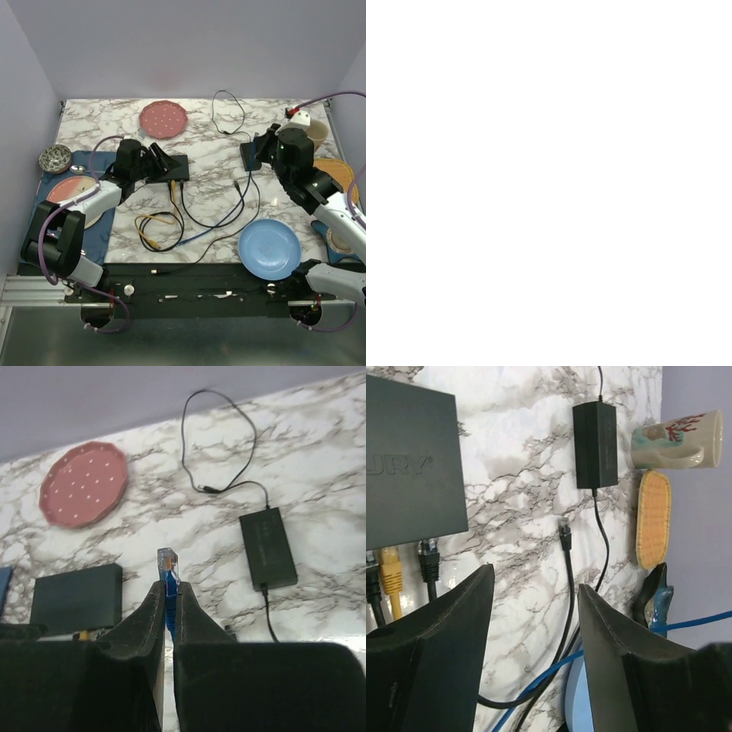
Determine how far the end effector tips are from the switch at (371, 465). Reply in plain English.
It measures 12.1 cm.
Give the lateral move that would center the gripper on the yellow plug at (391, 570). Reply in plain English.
Approximately 9.7 cm to the left.
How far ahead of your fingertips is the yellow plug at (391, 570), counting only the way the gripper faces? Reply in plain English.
3.4 cm along the approach axis.
